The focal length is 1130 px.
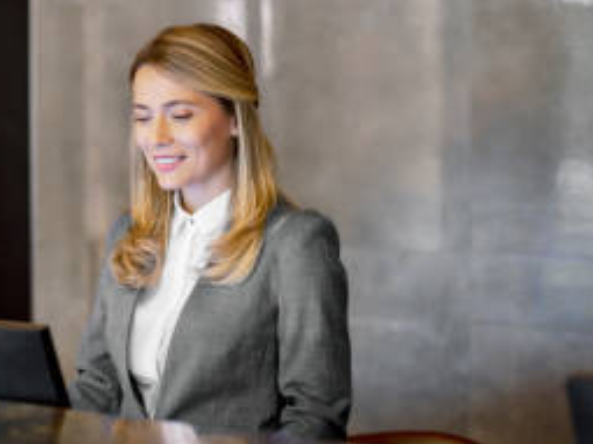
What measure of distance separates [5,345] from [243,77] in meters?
1.02

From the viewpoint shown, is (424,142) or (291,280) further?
(424,142)

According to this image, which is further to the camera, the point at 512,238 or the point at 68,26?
the point at 68,26

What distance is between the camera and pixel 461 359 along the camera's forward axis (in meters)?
3.83

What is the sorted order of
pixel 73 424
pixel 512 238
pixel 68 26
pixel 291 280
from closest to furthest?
pixel 73 424 → pixel 291 280 → pixel 512 238 → pixel 68 26

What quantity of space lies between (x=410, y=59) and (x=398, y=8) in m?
0.18

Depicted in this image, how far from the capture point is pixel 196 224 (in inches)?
97.7

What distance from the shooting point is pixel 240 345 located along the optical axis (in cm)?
234

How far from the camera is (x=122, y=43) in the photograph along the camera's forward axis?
4.34 metres

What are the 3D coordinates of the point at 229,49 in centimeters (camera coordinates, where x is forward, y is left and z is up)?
(243, 15, 37)

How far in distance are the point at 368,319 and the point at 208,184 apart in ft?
5.27

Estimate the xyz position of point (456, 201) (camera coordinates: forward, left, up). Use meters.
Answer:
(3.83, -0.52, 0.07)

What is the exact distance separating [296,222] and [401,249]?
5.18 feet

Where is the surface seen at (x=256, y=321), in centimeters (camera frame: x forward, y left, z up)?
(234, 8, -21)

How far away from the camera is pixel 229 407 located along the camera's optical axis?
2338 mm

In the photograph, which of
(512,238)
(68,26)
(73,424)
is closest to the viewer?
(73,424)

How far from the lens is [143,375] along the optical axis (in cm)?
244

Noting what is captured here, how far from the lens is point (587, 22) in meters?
3.69

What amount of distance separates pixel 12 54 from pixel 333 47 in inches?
53.4

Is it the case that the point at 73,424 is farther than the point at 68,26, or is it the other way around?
the point at 68,26

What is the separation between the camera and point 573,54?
3.70m

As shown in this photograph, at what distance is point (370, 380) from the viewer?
12.9 ft

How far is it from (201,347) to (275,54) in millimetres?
1961
